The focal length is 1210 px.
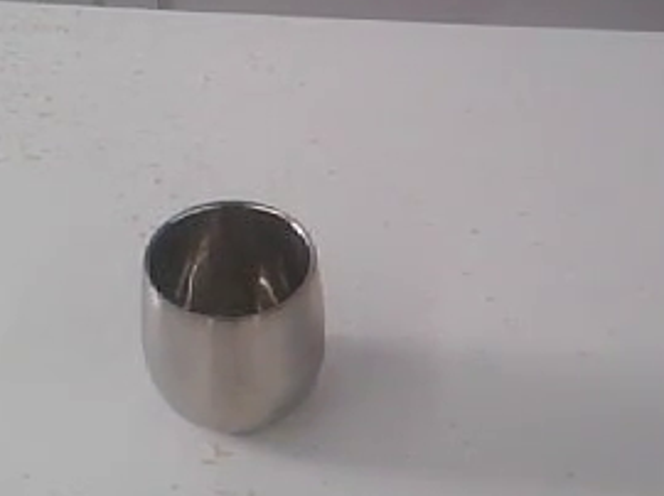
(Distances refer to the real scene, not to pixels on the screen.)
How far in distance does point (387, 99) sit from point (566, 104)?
3.82 inches

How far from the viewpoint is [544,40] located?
716 millimetres

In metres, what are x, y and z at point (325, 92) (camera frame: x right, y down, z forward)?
(-0.004, -0.086, 0.679)

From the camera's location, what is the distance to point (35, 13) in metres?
0.739

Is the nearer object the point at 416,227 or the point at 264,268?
the point at 264,268

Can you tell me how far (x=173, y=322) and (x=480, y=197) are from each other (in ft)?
0.712

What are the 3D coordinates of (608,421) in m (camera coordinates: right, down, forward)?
(0.115, 0.072, 0.505)

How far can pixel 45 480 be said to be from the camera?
48.2 centimetres

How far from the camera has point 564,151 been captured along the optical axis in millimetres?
640

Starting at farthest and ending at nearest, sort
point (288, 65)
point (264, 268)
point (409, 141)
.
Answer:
1. point (288, 65)
2. point (409, 141)
3. point (264, 268)

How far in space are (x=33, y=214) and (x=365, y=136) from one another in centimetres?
17.8

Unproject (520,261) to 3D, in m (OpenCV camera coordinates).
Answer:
(0.089, 0.007, 0.577)

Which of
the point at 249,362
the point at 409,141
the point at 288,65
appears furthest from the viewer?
the point at 288,65

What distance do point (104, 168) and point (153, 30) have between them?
129 mm

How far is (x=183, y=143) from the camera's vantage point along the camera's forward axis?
25.36 inches

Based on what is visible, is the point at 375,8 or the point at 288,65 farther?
the point at 375,8

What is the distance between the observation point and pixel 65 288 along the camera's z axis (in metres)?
0.563

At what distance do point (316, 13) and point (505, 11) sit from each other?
0.617ft

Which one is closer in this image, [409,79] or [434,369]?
[434,369]

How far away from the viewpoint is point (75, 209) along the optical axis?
605 mm

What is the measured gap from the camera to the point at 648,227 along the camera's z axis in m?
0.595

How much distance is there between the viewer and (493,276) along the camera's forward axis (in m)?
0.570

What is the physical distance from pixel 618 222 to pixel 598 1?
0.673 meters
